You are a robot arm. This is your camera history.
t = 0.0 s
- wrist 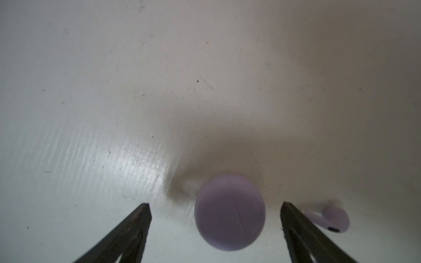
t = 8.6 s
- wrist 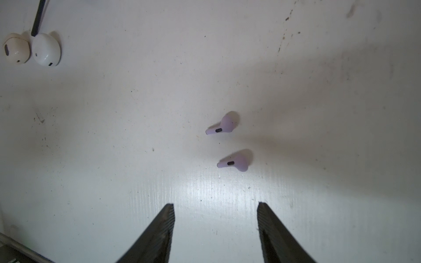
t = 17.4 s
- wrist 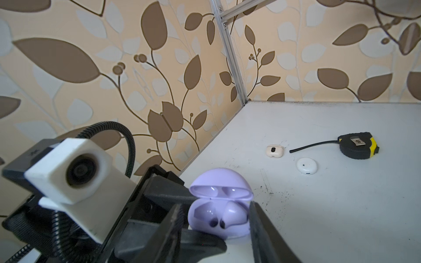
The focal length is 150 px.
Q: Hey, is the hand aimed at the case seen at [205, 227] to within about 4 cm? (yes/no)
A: Yes
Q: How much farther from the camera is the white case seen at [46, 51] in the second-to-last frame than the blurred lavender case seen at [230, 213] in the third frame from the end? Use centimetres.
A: 14.3 cm
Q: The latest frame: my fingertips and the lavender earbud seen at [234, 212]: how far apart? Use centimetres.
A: 1.6 cm
